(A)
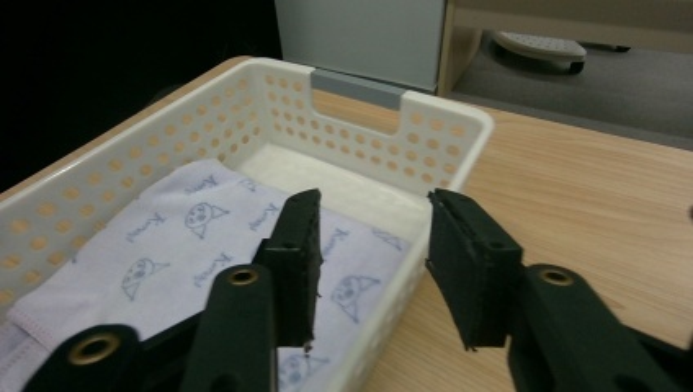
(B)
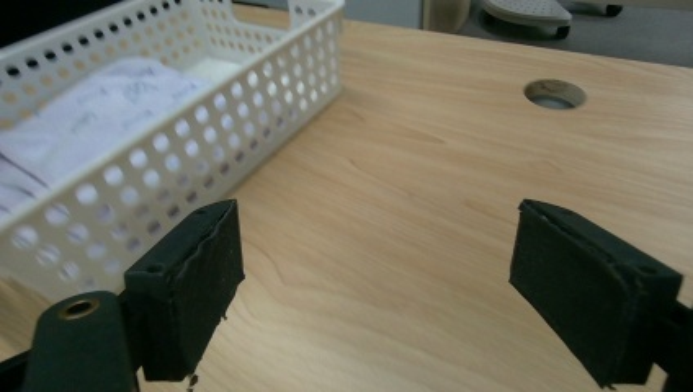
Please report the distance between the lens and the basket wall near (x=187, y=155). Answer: 213 millimetres
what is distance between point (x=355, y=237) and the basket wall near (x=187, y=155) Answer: 114 millimetres
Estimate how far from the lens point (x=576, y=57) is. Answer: 347 millimetres
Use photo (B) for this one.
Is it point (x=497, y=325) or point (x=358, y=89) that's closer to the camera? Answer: point (x=497, y=325)
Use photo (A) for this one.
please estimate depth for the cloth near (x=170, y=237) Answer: 231 millimetres
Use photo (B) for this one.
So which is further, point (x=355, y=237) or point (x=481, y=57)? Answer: point (x=481, y=57)
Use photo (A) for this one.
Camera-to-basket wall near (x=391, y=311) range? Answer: 148 millimetres
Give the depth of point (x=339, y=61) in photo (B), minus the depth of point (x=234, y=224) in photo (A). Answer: 65 millimetres
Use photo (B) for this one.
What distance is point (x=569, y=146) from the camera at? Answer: 263 millimetres
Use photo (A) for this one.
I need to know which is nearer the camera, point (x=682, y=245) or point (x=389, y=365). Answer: point (x=389, y=365)
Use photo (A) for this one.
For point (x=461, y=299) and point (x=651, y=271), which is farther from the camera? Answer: point (x=651, y=271)
